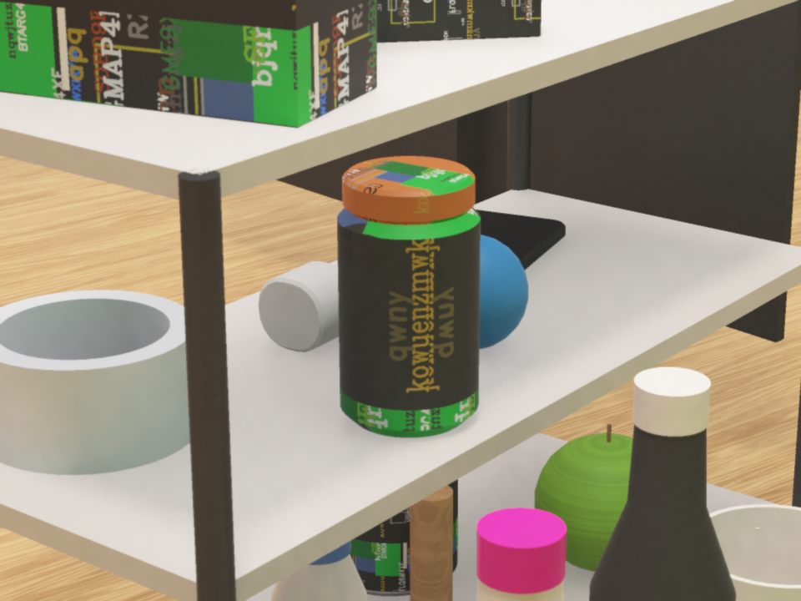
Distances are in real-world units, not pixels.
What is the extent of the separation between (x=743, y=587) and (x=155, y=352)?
306mm

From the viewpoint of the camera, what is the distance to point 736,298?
40.64 inches

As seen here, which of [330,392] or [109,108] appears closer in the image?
[109,108]

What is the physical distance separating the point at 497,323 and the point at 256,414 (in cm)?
12.9

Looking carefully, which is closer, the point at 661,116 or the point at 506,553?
the point at 506,553

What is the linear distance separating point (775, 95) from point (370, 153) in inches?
14.94

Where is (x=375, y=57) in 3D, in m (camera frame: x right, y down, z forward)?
(-0.010, -0.098, 0.788)

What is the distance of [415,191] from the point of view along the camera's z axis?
825 mm

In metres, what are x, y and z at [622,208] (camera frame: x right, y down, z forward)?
(0.146, -0.060, 1.282)

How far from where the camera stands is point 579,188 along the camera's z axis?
130.7 cm

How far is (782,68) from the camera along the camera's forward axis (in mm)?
1161

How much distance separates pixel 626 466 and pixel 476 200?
361 mm

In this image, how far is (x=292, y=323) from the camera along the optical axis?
0.96 meters

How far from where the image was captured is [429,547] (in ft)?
3.35

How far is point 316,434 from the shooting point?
87.0 centimetres

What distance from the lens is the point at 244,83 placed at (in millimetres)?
740
